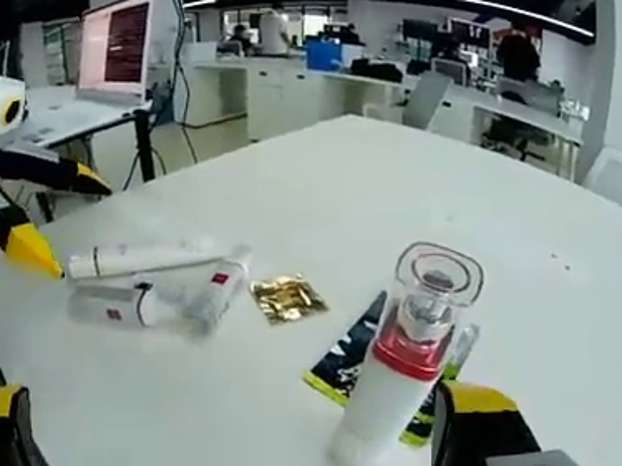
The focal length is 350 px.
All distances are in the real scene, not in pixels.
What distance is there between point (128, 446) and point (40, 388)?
10.6 cm

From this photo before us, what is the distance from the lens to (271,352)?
29.9 cm

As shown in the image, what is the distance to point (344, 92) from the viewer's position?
9.079ft

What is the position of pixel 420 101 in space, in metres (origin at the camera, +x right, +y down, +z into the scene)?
(0.717, -0.802, 2.026)

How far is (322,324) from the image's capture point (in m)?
0.336

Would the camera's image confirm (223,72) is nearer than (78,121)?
No

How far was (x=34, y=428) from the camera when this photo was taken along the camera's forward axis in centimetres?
18.2

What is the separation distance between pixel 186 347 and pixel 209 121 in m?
3.769

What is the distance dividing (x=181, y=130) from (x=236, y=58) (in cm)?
103.5

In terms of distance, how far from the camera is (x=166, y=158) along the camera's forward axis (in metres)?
2.735

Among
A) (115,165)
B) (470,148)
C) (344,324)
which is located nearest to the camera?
(344,324)

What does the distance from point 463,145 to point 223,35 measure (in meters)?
5.005

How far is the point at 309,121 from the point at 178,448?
9.052 feet

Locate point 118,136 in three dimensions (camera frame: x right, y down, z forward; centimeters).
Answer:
(-116.5, -61.1, 187.6)

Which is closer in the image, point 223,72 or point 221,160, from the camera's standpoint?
point 221,160

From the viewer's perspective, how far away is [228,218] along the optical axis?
1.648ft

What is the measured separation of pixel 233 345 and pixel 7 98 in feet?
0.954

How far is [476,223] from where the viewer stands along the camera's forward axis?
0.550m

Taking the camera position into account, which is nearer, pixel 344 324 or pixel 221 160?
pixel 344 324

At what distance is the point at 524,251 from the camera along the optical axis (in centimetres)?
48.6

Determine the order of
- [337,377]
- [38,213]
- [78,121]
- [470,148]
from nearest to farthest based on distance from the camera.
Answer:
1. [337,377]
2. [78,121]
3. [470,148]
4. [38,213]

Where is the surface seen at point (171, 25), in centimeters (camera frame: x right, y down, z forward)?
(-157.7, -259.2, 353.0)

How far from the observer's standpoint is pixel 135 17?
538mm
